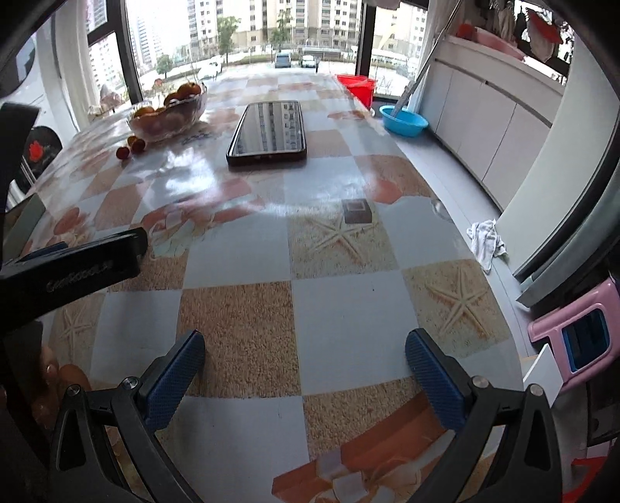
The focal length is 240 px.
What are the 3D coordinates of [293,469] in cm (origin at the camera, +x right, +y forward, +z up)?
(-0.5, 7.6, -9.0)

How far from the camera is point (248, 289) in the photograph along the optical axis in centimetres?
13.0

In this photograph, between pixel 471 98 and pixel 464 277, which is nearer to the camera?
pixel 464 277

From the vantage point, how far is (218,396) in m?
0.096

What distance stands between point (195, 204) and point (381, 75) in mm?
2143

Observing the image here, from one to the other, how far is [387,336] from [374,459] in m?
0.063

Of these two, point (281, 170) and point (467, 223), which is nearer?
point (281, 170)

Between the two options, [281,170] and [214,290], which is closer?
[214,290]

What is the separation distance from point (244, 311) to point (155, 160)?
0.724 feet

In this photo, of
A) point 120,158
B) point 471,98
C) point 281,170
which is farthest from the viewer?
point 471,98

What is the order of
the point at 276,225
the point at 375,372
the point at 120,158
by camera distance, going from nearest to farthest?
the point at 375,372
the point at 276,225
the point at 120,158

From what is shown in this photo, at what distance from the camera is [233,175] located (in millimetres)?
189

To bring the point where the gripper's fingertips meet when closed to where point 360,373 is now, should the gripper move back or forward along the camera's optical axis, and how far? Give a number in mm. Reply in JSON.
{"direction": "back", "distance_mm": 27}

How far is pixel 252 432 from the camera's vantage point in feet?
0.285

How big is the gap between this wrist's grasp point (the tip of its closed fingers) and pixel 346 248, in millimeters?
55

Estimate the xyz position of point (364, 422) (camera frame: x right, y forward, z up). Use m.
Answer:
(0.027, 0.088, -0.071)

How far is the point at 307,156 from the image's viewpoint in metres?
0.205

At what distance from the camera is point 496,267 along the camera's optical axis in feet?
2.604

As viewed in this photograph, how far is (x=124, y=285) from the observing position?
5.05 inches

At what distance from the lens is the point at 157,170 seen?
20.3cm

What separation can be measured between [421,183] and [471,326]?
13.1 cm

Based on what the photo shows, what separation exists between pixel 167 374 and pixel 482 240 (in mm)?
1171

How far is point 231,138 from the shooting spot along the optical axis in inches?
9.13

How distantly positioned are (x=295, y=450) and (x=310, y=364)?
0.140 ft

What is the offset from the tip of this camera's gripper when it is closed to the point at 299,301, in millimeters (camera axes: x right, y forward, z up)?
(-3, -4, 17)

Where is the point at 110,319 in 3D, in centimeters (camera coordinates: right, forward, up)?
(-12.5, 11.4, -3.5)

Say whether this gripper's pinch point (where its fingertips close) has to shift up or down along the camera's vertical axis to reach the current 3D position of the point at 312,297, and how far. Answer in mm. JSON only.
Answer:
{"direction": "up", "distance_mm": 19}
